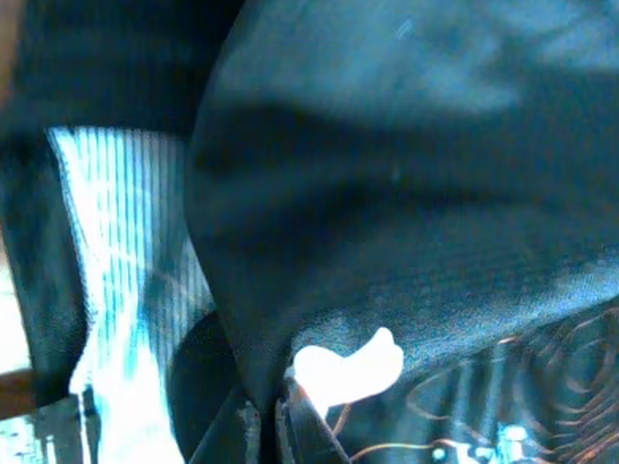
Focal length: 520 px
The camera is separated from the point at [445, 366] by 21.2 cm.
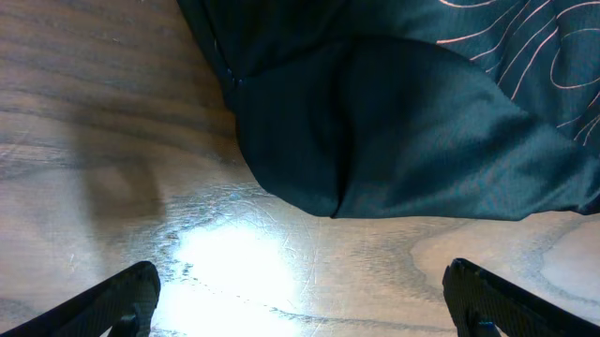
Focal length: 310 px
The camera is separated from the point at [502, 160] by 13.5 cm.
